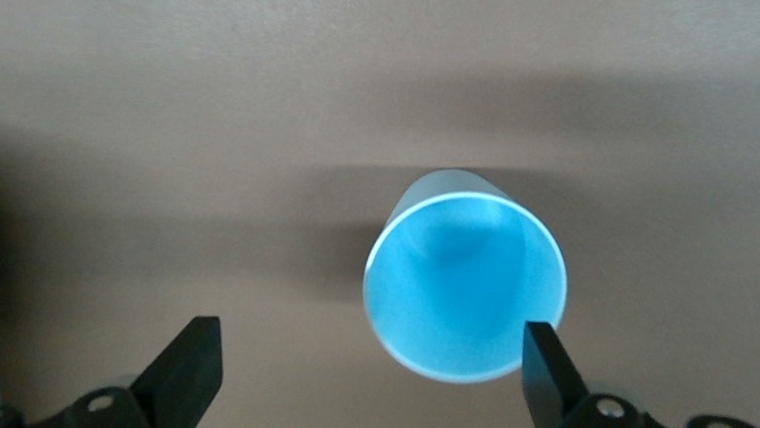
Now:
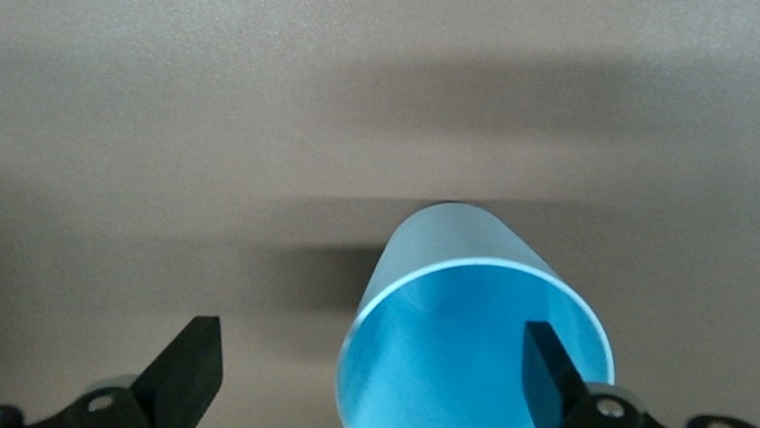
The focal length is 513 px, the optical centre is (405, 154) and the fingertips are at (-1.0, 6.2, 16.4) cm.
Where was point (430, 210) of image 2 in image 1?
[434, 175]
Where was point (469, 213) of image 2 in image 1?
[466, 177]
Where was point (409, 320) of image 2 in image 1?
[418, 264]
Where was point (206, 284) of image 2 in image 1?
[249, 243]
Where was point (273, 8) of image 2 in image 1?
[310, 14]
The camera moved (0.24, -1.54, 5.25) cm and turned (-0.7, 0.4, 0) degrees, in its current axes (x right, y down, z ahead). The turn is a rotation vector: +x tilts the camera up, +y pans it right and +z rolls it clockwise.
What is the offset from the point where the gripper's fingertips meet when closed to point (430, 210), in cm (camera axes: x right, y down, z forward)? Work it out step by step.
Same point in image 1: (434, 175)
Lens distortion: small
With the camera's turn undone = (434, 175) rotated by (0.7, -0.4, 0) degrees = (430, 169)
Parallax in y = 169 - 210 = -41 px
Pixels from centre = 169 - 154 = 15 px
Depth = (focal length * move down - pixels from centre * move ahead) / parallax = (513 * (-1.54) - 15 * 5.25) / (-41) = (-790.02 - 78.75) / (-41) = -868.77 / (-41) = 21.2 cm
Right of the camera = (x - centre x) * depth / focal length = (430 - 405) * 21.2 / 513 = 1.0 cm
Down from the camera = (y - centre y) * depth / focal length = (210 - 154) * 21.2 / 513 = 2.3 cm
From the fingertips = (right, down, depth) - fingertips = (1.0, 2.3, 21.2) - (-1.0, 6.2, 16.4) = (2.0, -3.9, 4.8) cm
Between the fingers? no
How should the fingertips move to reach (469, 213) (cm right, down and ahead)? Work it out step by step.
Same point in image 1: (466, 177)
Lens distortion: small
With the camera's turn undone = (466, 177) rotated by (0.7, -0.4, 0) degrees = (462, 171)
Parallax in y = 171 - 213 = -42 px
Pixels from centre = 171 - 154 = 17 px
Depth = (focal length * move down - pixels from centre * move ahead) / parallax = (513 * (-1.54) - 17 * 5.25) / (-42) = (-790.02 - 89.25) / (-42) = -879.27 / (-42) = 20.9 cm
Right of the camera = (x - centre x) * depth / focal length = (469 - 405) * 20.9 / 513 = 2.6 cm
Down from the camera = (y - centre y) * depth / focal length = (213 - 154) * 20.9 / 513 = 2.4 cm
From the fingertips = (right, down, depth) - fingertips = (2.6, 2.4, 20.9) - (-1.0, 6.2, 16.4) = (3.6, -3.8, 4.5) cm
Between the fingers? no
